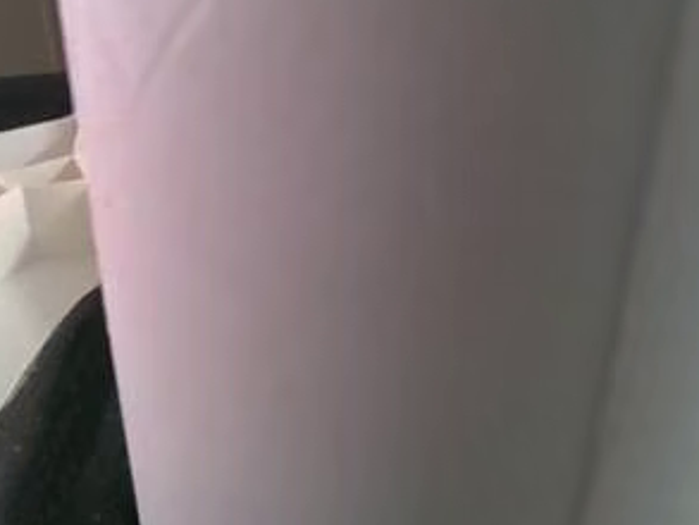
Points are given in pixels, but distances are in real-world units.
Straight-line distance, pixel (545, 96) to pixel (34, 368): 1.8 in.
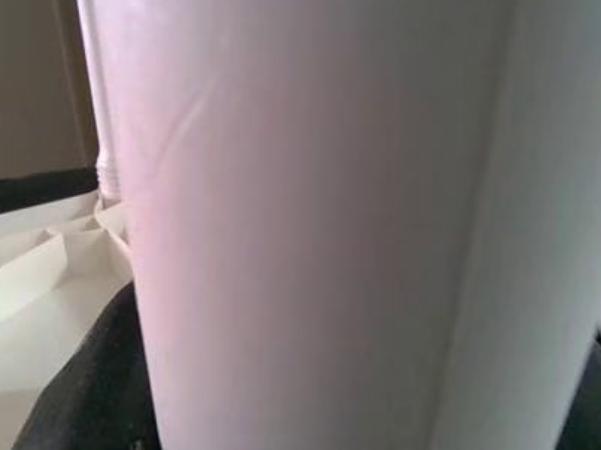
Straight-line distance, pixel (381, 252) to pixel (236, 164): 0.5 in.
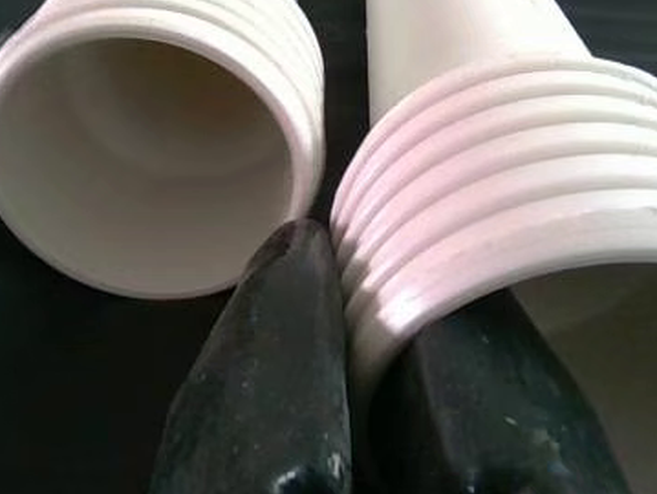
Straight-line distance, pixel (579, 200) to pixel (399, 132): 0.9 in.
